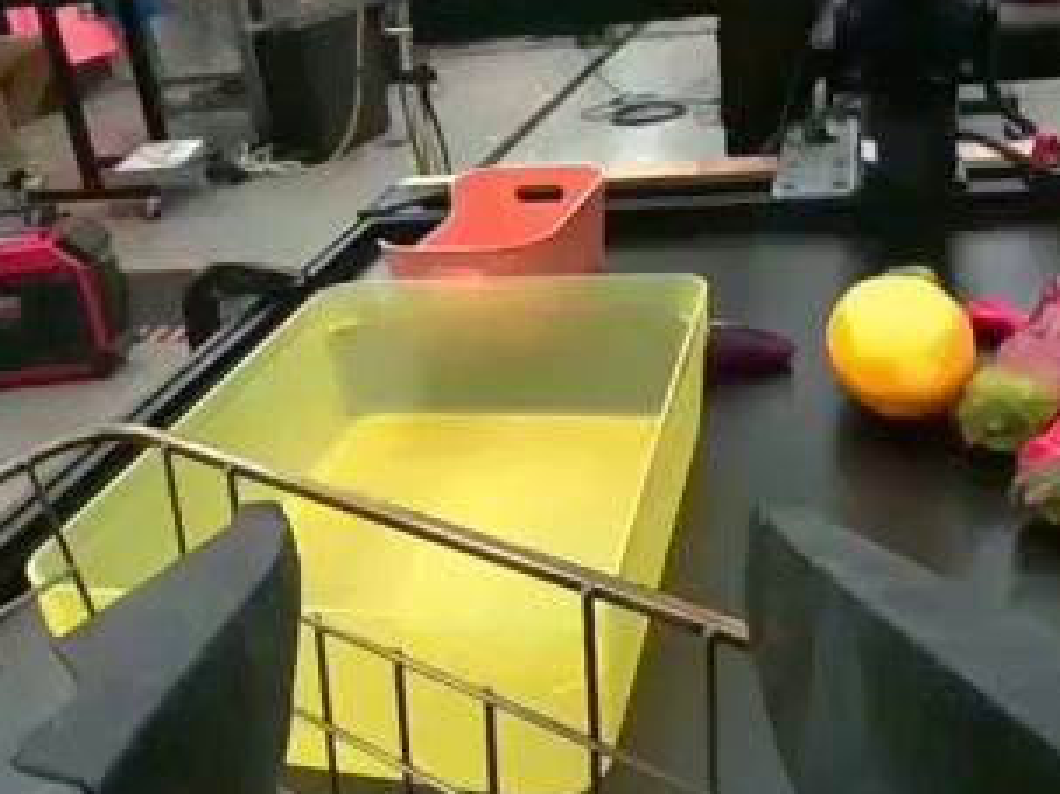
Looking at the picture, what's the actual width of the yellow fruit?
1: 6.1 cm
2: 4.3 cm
1
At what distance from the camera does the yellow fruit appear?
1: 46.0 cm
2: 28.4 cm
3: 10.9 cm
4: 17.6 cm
1
